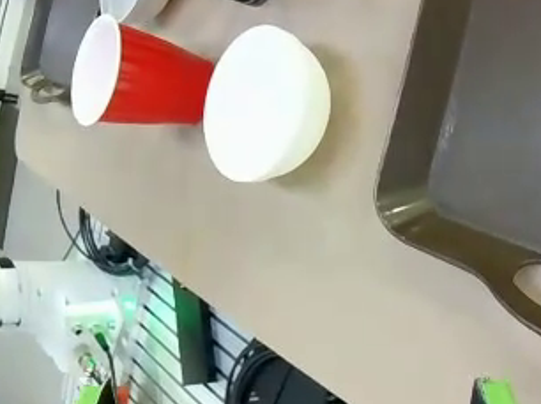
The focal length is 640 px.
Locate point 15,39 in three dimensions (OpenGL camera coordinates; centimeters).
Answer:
(-188.4, 120.2, -438.3)

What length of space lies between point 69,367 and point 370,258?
2.324 ft

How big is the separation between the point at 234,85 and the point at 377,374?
23.3cm

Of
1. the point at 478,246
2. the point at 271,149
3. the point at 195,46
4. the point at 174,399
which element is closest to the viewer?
the point at 478,246

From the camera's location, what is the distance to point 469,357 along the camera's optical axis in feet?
1.16

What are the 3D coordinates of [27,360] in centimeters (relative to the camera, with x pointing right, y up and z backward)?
(-161.7, -104.6, -396.5)

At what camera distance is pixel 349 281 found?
0.43m

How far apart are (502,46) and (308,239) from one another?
197 millimetres

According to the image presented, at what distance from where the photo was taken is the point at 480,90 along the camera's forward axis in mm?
358

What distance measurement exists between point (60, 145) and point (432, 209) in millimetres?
628

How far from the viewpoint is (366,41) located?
1.429ft

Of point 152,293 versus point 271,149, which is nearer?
point 271,149

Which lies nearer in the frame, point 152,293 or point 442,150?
point 442,150

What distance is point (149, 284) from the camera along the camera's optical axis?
92.5 cm

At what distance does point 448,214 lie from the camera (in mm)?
370

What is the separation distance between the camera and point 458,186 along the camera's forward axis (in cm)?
36.6

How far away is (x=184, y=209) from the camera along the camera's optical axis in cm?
59.6

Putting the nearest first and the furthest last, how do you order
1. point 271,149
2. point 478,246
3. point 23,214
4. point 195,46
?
point 478,246 < point 271,149 < point 195,46 < point 23,214

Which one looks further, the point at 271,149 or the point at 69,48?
the point at 69,48

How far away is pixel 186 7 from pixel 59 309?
520 mm

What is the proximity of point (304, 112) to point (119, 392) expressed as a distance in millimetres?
665

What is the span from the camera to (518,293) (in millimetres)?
302

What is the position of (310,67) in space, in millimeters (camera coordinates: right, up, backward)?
(26, 89, -419)
